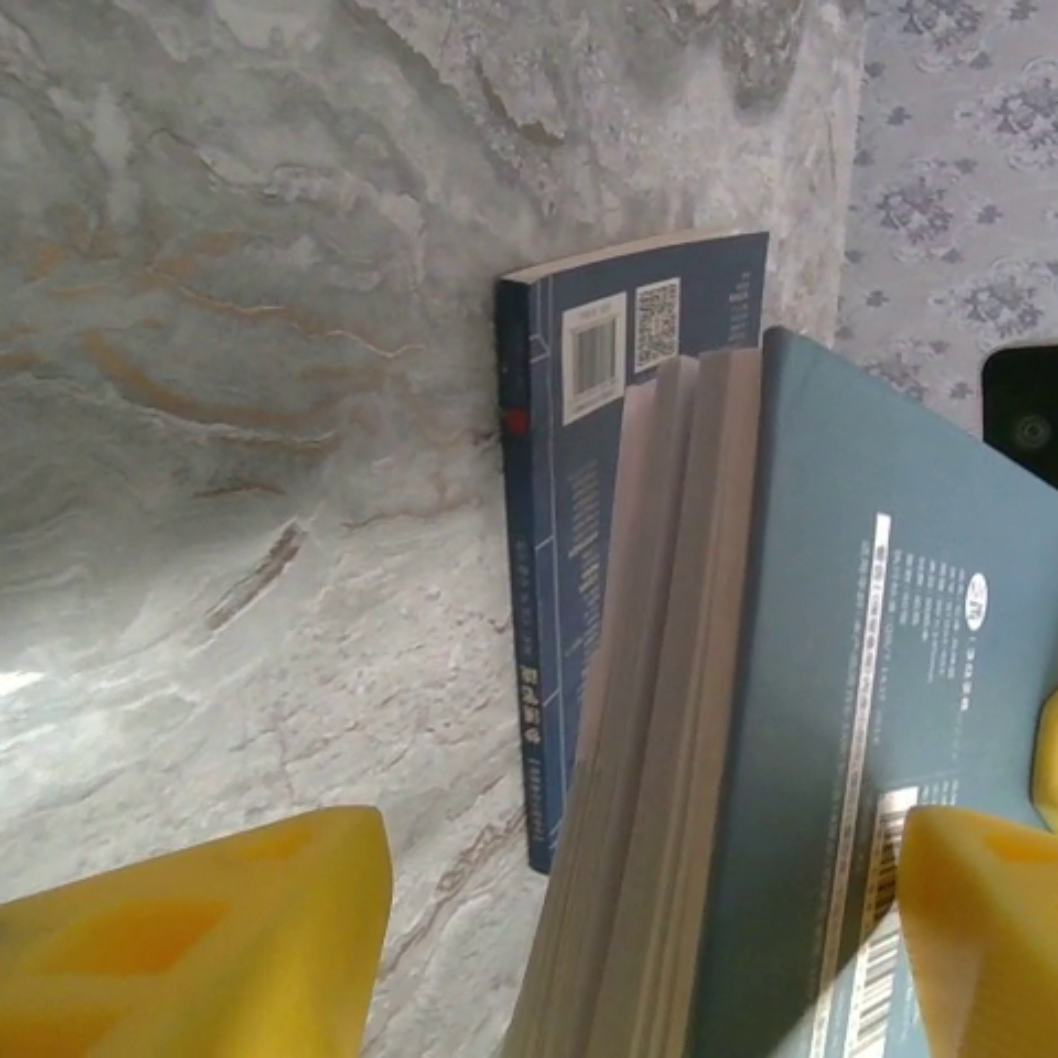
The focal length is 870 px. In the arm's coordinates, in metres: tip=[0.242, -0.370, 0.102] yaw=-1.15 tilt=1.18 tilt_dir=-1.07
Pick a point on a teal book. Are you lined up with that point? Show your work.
Teal book: at (931, 589)
Going straight down, the gripper lands at: (94, 688)
Gap right in the picture ≈ 0.025 m
Gap up in the picture ≈ 0.025 m
Picture right, in the arm's axes = (cos(yaw), sin(yaw)) = (cos(-1.15), sin(-1.15)) = (0.408, -0.913)
Picture up, in the arm's axes = (-sin(yaw), cos(yaw)) = (0.913, 0.408)
Move = gap right · picture right + gap up · picture up = 0.025 · (0.408, -0.913) + 0.025 · (0.913, 0.408) = (0.033, -0.013) m
New position = tip + move = (0.242, -0.370) + (0.033, -0.013) = (0.275, -0.383) m
Length of the move = √(0.033² + (-0.013)²) = 0.035 m
Lined up (within 0.02 m)? 0.035 ≥ 0.02, so no
